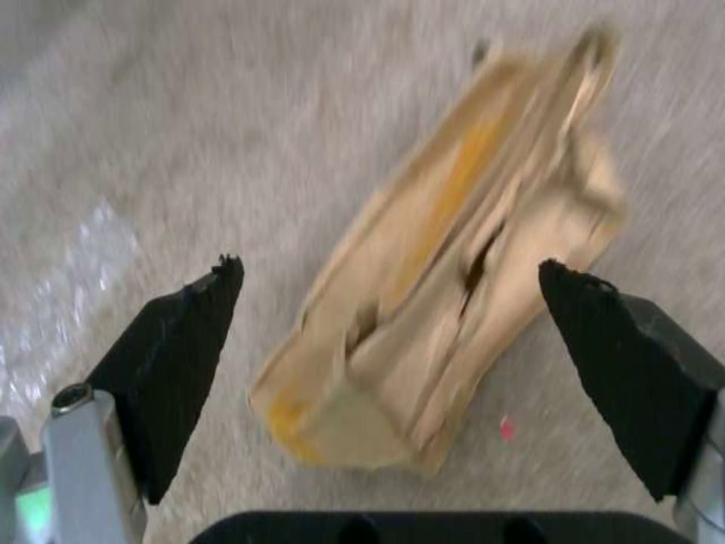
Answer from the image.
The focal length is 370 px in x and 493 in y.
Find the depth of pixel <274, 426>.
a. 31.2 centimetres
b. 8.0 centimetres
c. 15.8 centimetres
c
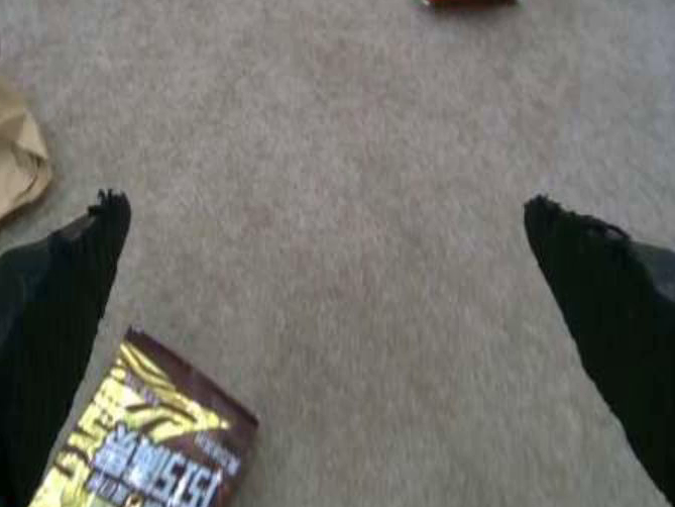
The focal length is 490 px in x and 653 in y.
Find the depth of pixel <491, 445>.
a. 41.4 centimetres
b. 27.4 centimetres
b
